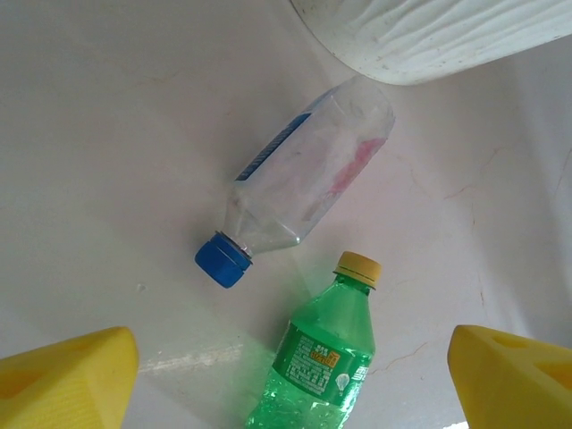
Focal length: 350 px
**Question:** Looking at the front of a transparency of this image, is the green bottle seen at [312, 366] on the right or left of the blue cap seen at [223, 260]?
**Answer:** right

**Question:** Which of the blue cap seen at [223, 260] or the green bottle seen at [312, 366] survives longer if the picture is cropped upward from its bottom?
**Answer:** the blue cap

**Question:** Scanning this image right to left, as in Arabic, would you reach the bin seen at [429, 36] before or after the centre?
**Answer:** before

**Question:** Along the image's horizontal, which way should someone push the green bottle seen at [312, 366] to move it toward the blue cap seen at [223, 260], left or right?
**Answer:** left

